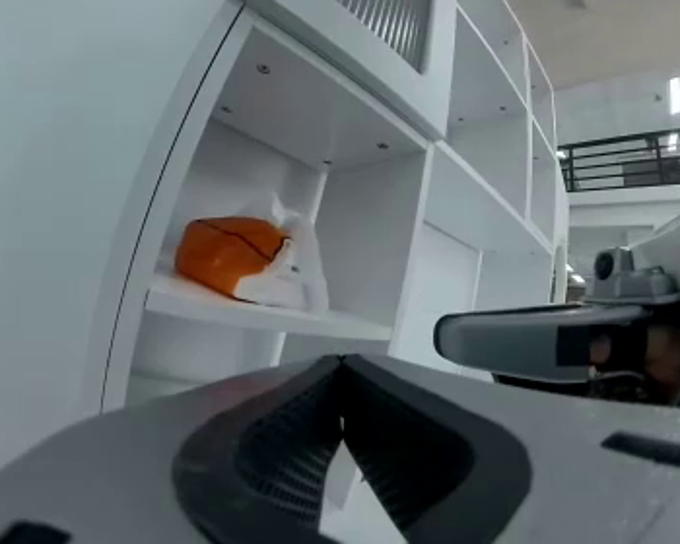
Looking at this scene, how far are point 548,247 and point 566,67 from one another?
465.4cm

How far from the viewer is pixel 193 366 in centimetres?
43.8

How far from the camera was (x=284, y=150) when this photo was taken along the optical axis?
18.05 inches

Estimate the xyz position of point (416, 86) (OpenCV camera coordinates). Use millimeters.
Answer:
(95, -220, 301)

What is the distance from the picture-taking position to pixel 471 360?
0.140 metres

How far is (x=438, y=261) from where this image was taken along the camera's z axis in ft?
2.643

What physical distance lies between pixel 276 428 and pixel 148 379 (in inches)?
17.34

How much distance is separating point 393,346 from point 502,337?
222mm

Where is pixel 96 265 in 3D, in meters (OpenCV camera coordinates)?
(-0.186, 0.002, 0.189)

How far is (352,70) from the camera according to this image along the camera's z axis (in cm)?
25.3

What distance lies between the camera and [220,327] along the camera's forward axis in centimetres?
46.1

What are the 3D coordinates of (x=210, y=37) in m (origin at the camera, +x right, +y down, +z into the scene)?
(-0.104, -0.180, 0.173)

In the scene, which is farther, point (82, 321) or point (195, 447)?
point (82, 321)

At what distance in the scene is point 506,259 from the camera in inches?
35.52

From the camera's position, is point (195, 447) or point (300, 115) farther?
point (300, 115)

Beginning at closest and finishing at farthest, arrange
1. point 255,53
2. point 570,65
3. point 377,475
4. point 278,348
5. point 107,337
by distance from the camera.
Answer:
point 377,475, point 107,337, point 255,53, point 278,348, point 570,65

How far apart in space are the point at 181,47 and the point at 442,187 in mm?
456

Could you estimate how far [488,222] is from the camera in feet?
2.089

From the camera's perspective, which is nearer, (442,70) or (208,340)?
(442,70)

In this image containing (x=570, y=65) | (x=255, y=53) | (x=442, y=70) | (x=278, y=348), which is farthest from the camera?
(x=570, y=65)

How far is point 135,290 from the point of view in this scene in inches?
6.96

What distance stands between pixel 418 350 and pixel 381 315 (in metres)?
0.478

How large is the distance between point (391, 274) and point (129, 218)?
0.934 ft
